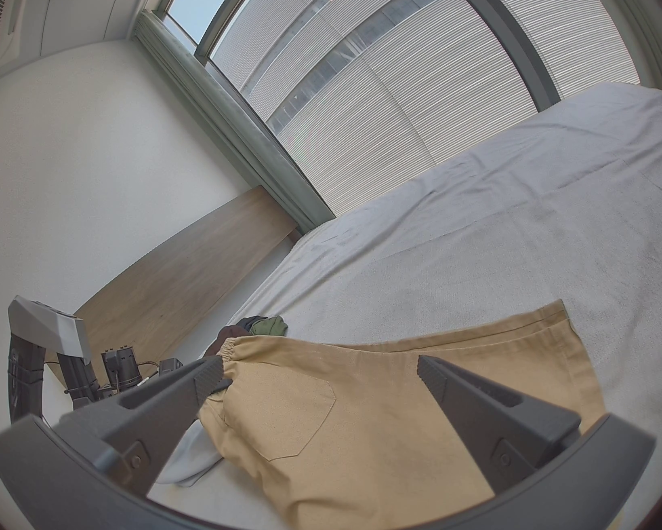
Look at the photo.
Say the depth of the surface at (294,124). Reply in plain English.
The camera is 113.9 centimetres from the surface at (294,124).
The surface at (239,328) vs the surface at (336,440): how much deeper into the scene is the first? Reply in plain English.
35.5 centimetres farther.
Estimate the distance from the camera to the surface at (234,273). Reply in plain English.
Depth: 100.6 centimetres.
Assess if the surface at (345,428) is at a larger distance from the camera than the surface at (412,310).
No.
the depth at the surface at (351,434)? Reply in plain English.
Depth: 16.6 centimetres.
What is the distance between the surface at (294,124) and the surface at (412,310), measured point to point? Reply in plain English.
About 130.8 centimetres.
